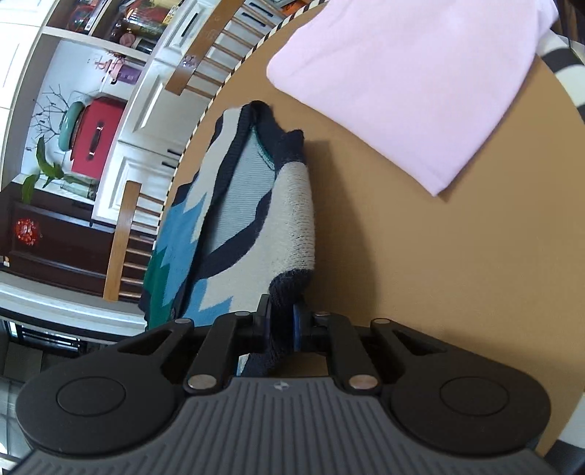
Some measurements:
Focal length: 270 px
Tell me the distance from the viewpoint to the spot at column 270, row 405. Answer in centimetres. Use a full sentence.
Answer: The depth of the spot at column 270, row 405 is 5.2 cm.
camera to the spot at column 62, row 235 distance pls
Answer in centimetres. Use a full sentence.
Answer: Measured from the camera, the spot at column 62, row 235 is 157.7 cm away.
The spot at column 373, row 130 — depth (centimetres)? Use a full sentence.
Answer: The camera is separated from the spot at column 373, row 130 by 17.1 cm.
How far off is the spot at column 215, row 373 from whoever took this picture (centimetres)? Use a full sentence.
Answer: The distance from the camera to the spot at column 215, row 373 is 6.0 cm.
I'd like the distance from the camera to the spot at column 503, row 242. Answer in centimetres. Use a full sentence.
Answer: The spot at column 503, row 242 appears at a camera distance of 10.1 cm.
If I drew a straight line from the spot at column 258, row 12 to the spot at column 215, row 373, how long would it be (centimetres)? Use a full sentence.
Answer: Measured in 3D, the distance from the spot at column 258, row 12 to the spot at column 215, row 373 is 131.1 cm.
Answer this for the image: the spot at column 258, row 12 closer to the camera than the spot at column 333, row 138? (yes/no)
Answer: No.
